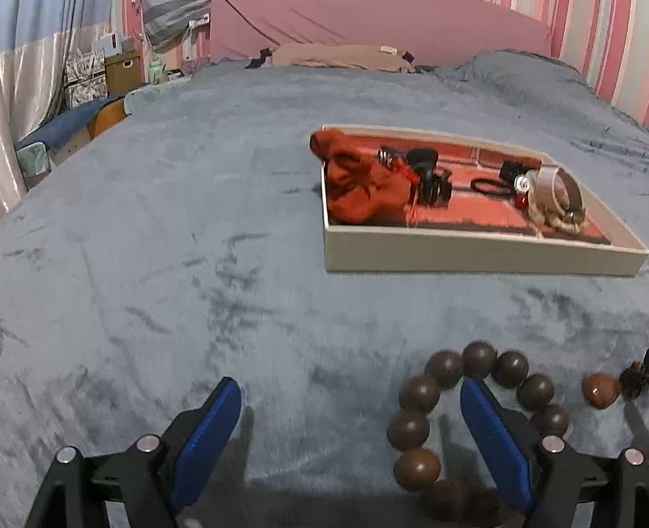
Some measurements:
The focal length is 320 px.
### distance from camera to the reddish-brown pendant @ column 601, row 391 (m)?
Roughly 0.122 m

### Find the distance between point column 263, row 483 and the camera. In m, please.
Roughly 0.109 m

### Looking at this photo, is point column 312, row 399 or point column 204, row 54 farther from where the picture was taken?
Point column 204, row 54

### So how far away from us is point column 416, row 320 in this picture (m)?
Roughly 0.180 m

